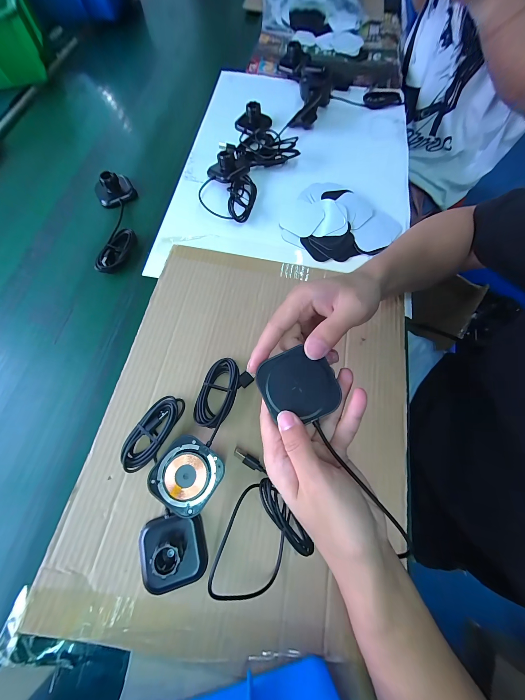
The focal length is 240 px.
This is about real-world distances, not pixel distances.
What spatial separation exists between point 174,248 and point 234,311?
140 millimetres

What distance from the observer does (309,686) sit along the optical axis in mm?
190

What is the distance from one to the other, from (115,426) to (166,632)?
19.0 centimetres

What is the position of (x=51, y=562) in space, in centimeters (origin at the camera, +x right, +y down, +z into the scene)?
(-19.7, 19.8, 22.6)

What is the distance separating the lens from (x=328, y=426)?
0.664ft

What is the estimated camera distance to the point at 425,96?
535 mm

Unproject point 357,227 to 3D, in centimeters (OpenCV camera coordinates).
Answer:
(14.3, -18.6, 37.3)

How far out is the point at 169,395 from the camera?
28.2cm

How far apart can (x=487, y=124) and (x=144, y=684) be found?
40.90 inches

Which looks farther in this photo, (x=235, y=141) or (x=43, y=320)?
(x=235, y=141)

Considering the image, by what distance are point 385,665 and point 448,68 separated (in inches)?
34.29

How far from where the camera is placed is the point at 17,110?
0.510 m

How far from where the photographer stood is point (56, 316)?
1.100 ft

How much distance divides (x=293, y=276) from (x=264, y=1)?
822 millimetres

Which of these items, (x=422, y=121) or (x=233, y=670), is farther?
(x=422, y=121)

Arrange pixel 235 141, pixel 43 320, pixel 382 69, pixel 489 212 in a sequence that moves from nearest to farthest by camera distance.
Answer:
1. pixel 489 212
2. pixel 43 320
3. pixel 382 69
4. pixel 235 141

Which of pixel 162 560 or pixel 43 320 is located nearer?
pixel 162 560

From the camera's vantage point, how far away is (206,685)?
20.7 cm

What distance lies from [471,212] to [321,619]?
466mm

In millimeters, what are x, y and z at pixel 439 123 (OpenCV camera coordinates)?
(397, -511, 555)

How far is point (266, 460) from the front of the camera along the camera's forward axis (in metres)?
0.189

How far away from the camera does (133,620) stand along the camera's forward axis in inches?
8.55

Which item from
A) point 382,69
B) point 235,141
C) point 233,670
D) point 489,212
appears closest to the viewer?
point 233,670
